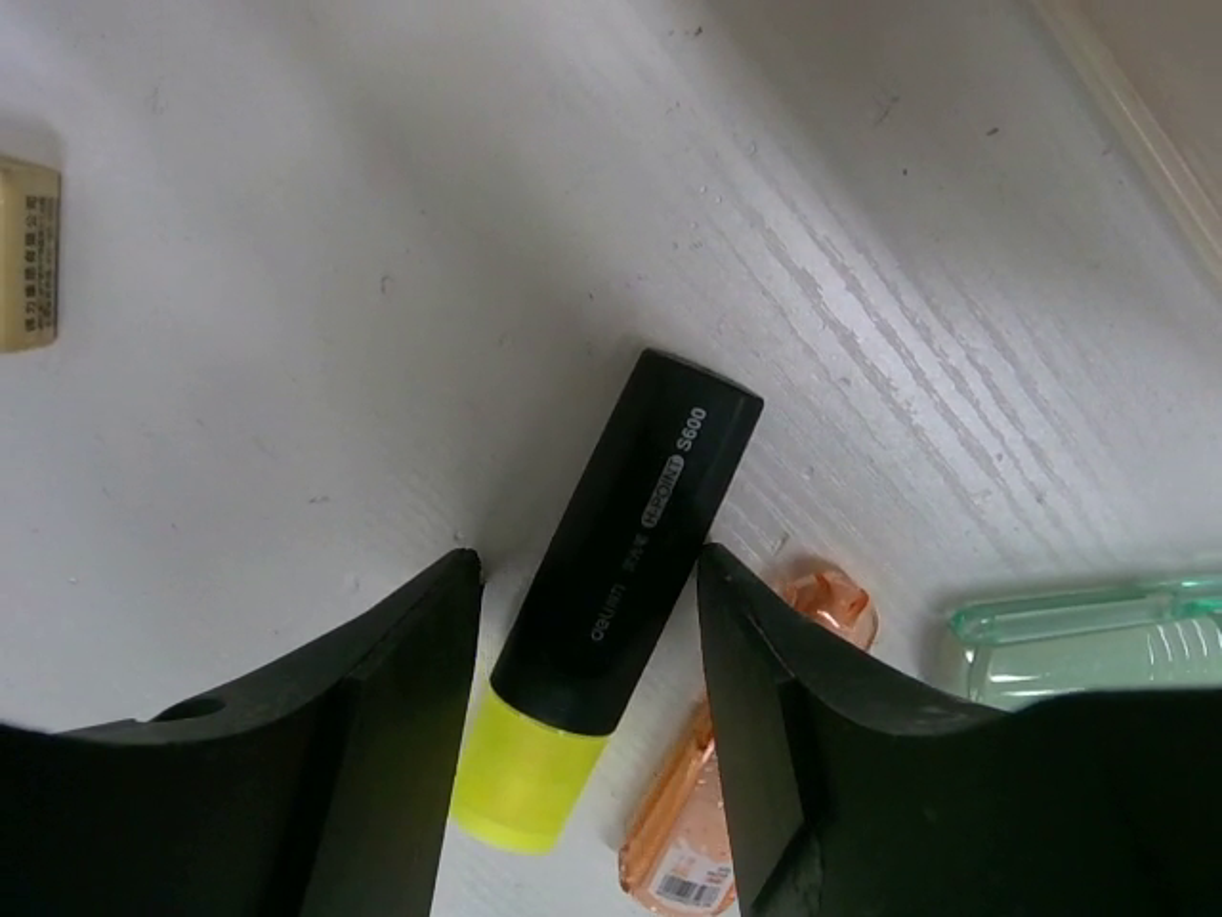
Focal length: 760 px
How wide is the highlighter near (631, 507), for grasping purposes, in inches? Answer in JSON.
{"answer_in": 1.0}
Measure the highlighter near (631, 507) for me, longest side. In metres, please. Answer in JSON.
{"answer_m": 0.100}
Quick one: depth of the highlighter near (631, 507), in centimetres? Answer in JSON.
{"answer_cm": 13.4}
